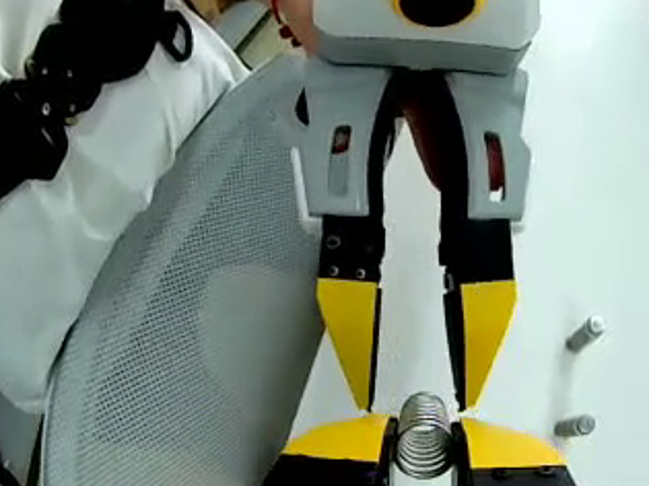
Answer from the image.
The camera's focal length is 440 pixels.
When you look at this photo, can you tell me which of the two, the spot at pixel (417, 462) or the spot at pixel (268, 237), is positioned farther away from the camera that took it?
The spot at pixel (268, 237)
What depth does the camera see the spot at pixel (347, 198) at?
Approximately 0.143 metres
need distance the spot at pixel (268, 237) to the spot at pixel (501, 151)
Approximately 0.246 metres
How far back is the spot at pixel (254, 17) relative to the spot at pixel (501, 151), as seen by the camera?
Approximately 1.574 metres
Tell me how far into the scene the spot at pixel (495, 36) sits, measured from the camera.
Approximately 0.118 metres
